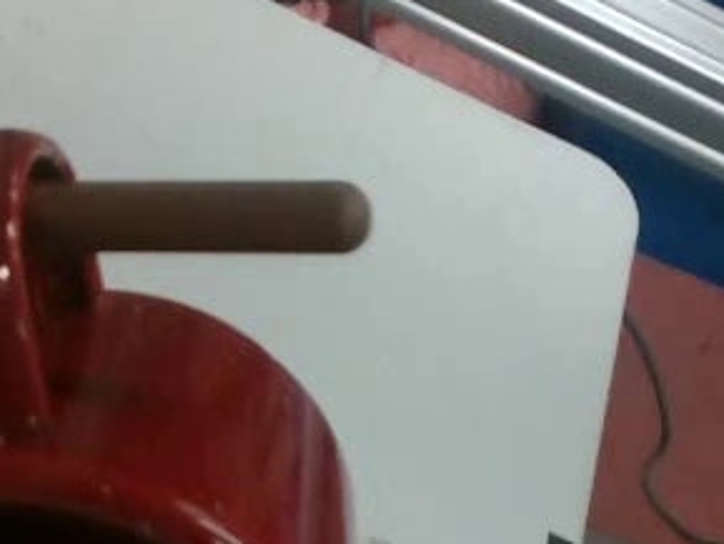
Question: What depth does the camera see the point at column 191, row 6 at? A rough figure will do. Write numbers in words.
Answer: sixty-six centimetres

Question: Is the camera more than 100 centimetres away from the point at column 449, row 226?
Answer: no

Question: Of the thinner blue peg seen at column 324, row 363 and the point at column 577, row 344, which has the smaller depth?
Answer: thinner blue peg not found

